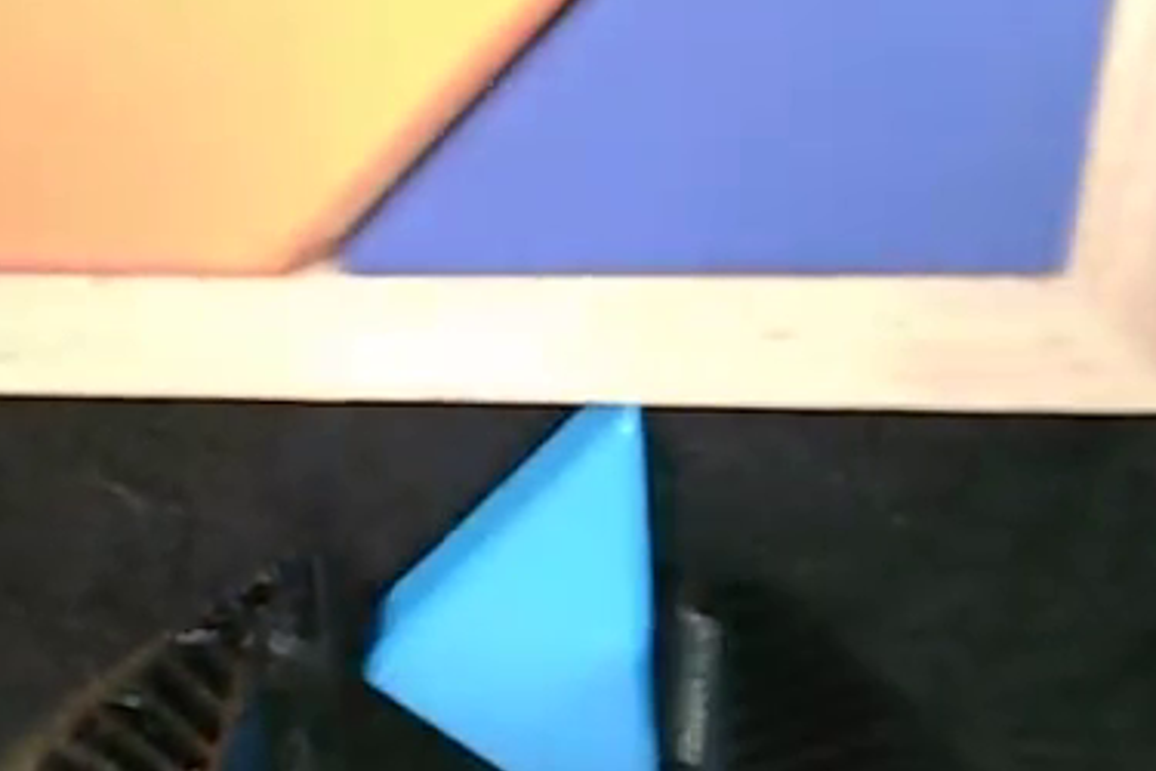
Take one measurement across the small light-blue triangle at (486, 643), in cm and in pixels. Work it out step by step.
Physical span ~ 2.6 cm
Opposite edges: (370, 649), (653, 635)
Span in pixels = sqrt((653 - 370)**2 + (649 - 635)**2) = 283 px
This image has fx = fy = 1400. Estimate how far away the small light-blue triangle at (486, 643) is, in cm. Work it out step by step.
Depth = focal length * physical span / span in pixels = 1400 * 2.6 / 283 = 12.9 cm
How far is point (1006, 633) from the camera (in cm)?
12.4
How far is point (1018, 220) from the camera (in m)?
0.105
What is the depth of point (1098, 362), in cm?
11.0
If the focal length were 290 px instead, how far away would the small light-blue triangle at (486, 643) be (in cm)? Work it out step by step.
Depth = focal length * physical span / span in pixels = 290 * 2.6 / 283 = 2.7 cm
